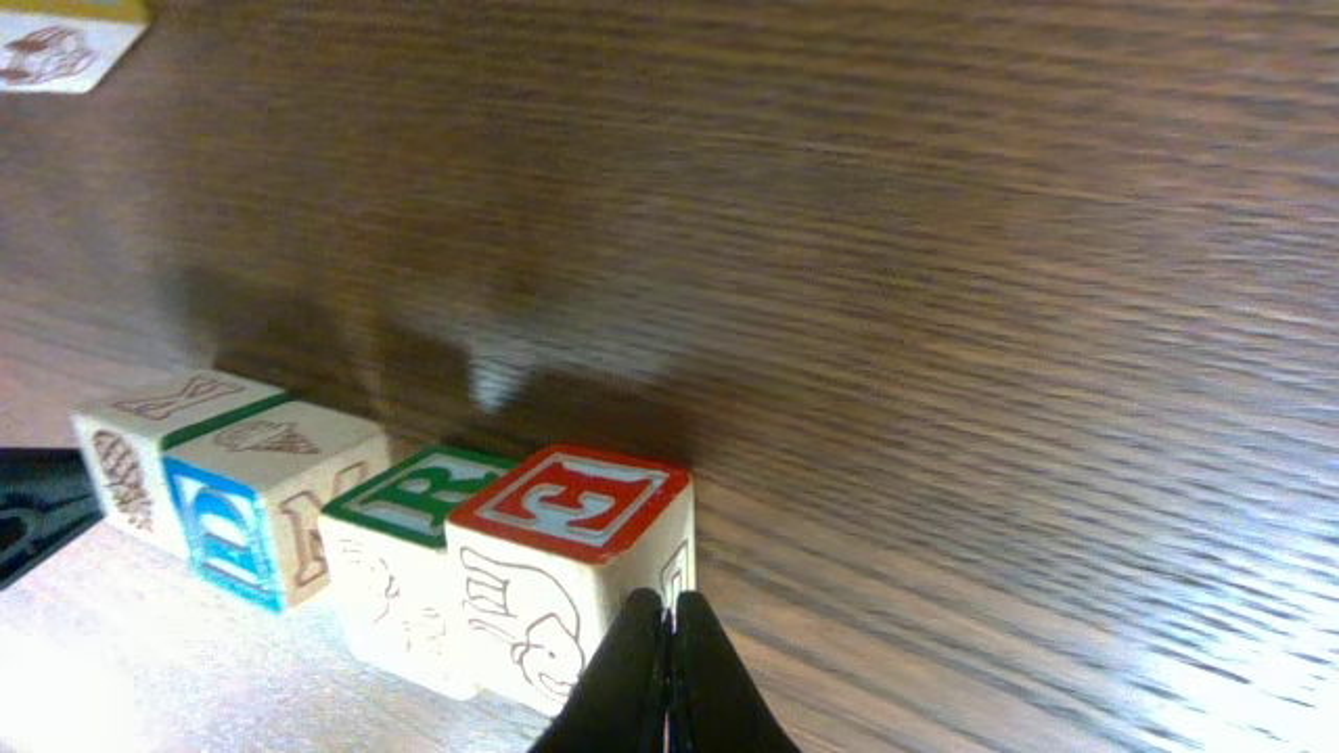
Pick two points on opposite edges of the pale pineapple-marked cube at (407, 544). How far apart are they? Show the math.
Real span ≈ 3.9 cm
Endpoints: (387, 670), (423, 453)
Span in pixels = √((423 − 387)² + (670 − 453)²) = 220 px
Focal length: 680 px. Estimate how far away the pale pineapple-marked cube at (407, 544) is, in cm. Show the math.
Depth = focal length × real span ÷ span in pixels = 680 × 3.9 ÷ 220 = 12.1 cm
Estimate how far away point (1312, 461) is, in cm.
7.7
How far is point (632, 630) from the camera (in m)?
0.08
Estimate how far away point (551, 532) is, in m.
0.10
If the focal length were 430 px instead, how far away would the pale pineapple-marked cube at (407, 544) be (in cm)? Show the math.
Depth = focal length × real span ÷ span in pixels = 430 × 3.9 ÷ 220 = 7.6 cm
